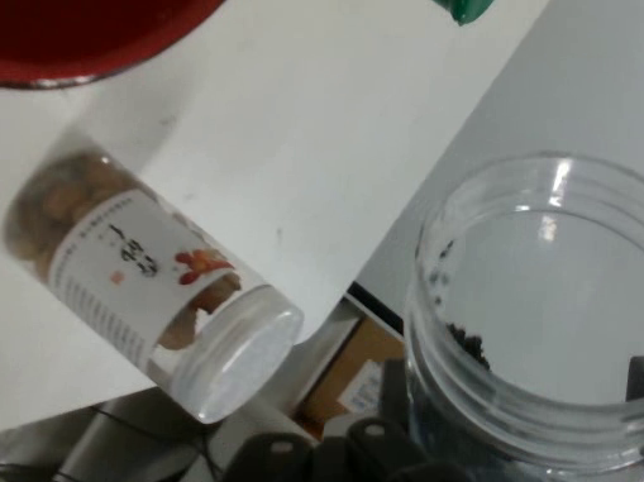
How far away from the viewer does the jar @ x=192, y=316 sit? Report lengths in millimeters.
310 mm
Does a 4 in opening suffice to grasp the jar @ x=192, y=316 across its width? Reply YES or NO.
YES
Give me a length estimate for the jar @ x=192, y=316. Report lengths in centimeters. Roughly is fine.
13 cm
